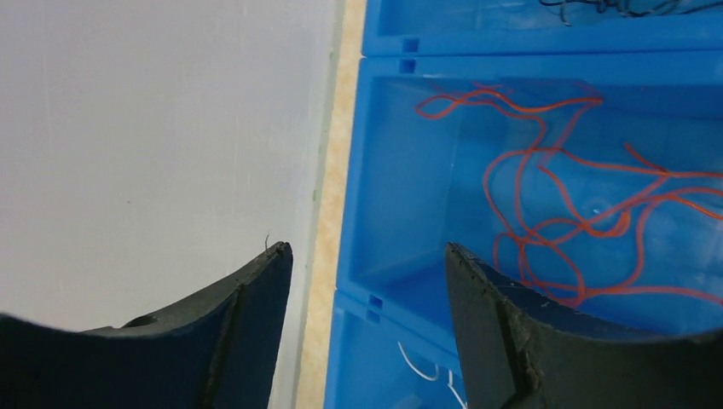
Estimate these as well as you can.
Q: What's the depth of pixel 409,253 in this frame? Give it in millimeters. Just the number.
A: 275
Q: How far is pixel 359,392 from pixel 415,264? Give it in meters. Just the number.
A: 0.109
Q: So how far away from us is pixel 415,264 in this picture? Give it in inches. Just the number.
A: 10.8
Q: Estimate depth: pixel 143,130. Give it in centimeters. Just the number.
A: 30.9
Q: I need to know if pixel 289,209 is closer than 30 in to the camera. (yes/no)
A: Yes.
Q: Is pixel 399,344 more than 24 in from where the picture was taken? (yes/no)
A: No.
